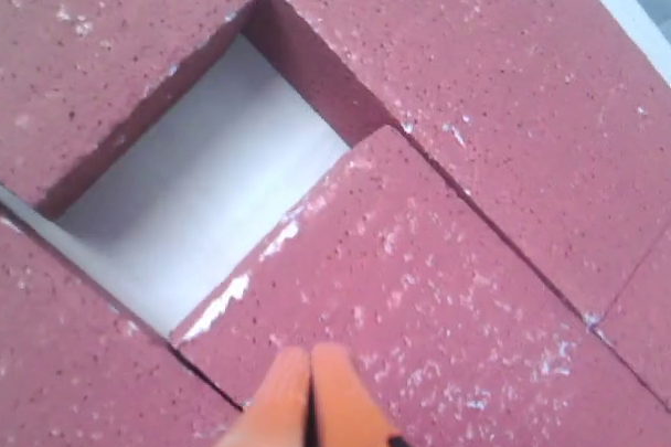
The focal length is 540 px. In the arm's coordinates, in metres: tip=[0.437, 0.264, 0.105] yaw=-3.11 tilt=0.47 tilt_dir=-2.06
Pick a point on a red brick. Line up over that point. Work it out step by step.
Red brick: at (635, 326)
Spot straight below the gripper: (259, 340)
Error right in the image ≈ 0.164 m
Error up in the image ≈ 0.004 m
Image right, in the arm's axes = (cos(yaw), sin(yaw)) = (cos(-3.11), sin(-3.11)) = (-1.000, -0.032)
Image up, in the arm's axes = (-sin(yaw), cos(yaw)) = (0.032, -1.000)
Move = error right · image right + error up · image up = 0.164 · (-1.000, -0.032) + 0.004 · (0.032, -1.000) = (-0.164, -0.009) m
Target = tip + move = (0.437, 0.264) + (-0.164, -0.009) = (0.273, 0.255) m
Distance to move = √((-0.164)² + (-0.009)²) = 0.164 m
Lined up before the move (within 0.02 m)? 0.164 ≥ 0.02, so no
